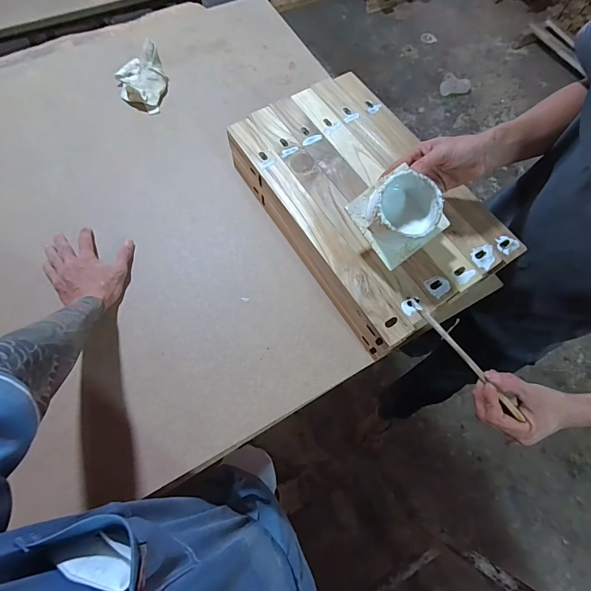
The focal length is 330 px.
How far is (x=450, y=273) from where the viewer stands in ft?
1.59

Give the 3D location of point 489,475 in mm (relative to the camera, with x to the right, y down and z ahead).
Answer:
(744, 691, 1274)

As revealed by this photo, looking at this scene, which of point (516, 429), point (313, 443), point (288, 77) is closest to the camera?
point (516, 429)

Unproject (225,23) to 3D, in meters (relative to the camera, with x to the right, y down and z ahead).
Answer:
(-0.167, -0.649, 0.795)

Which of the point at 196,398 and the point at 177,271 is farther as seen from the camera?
the point at 177,271

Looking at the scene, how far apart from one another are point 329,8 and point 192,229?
2.33m

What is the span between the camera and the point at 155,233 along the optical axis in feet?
1.96

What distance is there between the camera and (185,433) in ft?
1.59

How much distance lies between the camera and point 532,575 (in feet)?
3.82

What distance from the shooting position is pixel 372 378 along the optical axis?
141.0 centimetres

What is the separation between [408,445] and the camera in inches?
52.04

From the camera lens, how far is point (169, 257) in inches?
22.82

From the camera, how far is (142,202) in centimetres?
62.5

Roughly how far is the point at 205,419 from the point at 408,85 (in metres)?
2.19

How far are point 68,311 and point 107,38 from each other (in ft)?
2.37

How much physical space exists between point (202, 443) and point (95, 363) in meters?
0.21

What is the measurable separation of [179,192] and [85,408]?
40.1 centimetres

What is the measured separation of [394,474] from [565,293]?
1032mm

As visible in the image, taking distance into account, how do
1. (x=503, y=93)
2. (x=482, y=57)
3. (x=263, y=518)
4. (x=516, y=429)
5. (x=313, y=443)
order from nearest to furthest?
(x=516, y=429) < (x=263, y=518) < (x=313, y=443) < (x=503, y=93) < (x=482, y=57)

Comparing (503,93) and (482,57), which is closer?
(503,93)

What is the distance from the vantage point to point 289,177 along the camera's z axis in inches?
21.13

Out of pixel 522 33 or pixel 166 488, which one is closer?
pixel 166 488

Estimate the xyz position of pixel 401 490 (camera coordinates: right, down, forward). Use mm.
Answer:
(401, 736, 1258)
